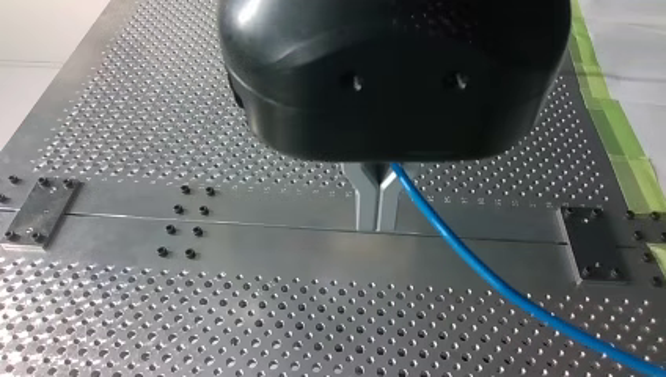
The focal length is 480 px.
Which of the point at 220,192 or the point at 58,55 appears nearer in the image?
the point at 220,192

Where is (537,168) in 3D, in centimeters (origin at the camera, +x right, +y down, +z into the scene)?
(25.4, -4.4, 61.0)

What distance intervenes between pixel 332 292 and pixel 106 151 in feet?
1.172

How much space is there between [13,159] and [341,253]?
43.9 cm

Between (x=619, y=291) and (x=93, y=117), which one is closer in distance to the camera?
(x=619, y=291)

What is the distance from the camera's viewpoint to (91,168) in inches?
23.59

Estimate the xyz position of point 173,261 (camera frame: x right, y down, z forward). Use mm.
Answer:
(-177, 62, 514)

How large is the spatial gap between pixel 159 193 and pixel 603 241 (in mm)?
515

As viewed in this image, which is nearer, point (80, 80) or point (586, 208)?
point (586, 208)

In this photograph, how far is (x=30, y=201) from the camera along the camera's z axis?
0.557m

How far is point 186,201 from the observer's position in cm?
56.7

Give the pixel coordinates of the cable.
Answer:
[472,259]

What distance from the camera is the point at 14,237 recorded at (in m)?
0.523

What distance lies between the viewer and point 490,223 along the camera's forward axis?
0.553 meters

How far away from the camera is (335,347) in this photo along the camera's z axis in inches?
18.08

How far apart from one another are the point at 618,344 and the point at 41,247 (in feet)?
1.974

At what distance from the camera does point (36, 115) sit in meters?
0.661

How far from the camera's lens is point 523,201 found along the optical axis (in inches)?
22.62
